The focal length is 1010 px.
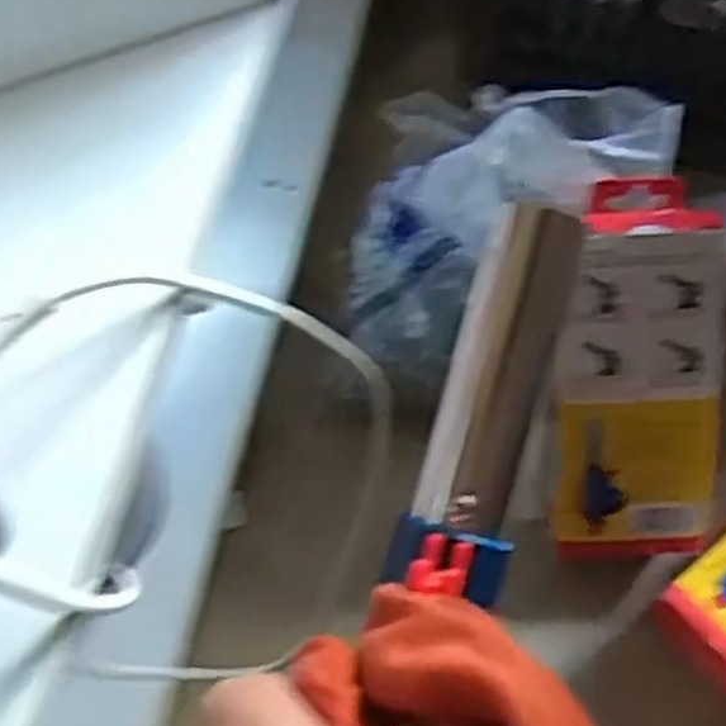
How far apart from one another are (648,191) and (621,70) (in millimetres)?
185

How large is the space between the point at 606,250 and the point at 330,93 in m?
0.229

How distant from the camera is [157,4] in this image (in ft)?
1.038

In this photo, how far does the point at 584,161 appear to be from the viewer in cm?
54.7

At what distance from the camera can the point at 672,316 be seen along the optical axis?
0.552 meters

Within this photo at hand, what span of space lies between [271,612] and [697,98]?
0.446 meters

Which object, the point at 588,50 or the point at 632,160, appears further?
the point at 588,50

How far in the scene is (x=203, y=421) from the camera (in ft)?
1.877

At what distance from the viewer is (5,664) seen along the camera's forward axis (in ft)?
0.793

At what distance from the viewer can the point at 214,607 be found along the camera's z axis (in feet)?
2.011

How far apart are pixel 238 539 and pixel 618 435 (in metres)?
0.243

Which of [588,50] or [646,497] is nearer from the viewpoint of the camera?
[646,497]

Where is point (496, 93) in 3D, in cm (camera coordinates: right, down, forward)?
(7.9, -16.1, 61.0)

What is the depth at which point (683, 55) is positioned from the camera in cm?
66.8

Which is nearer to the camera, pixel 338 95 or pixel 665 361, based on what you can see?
pixel 665 361

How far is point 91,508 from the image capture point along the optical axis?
0.901 ft

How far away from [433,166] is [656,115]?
130 mm

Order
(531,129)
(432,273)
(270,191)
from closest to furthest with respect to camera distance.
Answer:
(531,129)
(432,273)
(270,191)

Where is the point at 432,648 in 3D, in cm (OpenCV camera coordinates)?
(1.1, 4.4, 15.5)

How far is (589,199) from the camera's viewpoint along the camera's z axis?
556 millimetres

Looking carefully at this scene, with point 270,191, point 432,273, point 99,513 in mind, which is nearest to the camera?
point 99,513

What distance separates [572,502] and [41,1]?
1.319 ft

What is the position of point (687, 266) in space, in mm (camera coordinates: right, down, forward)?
(170, -51, 542)
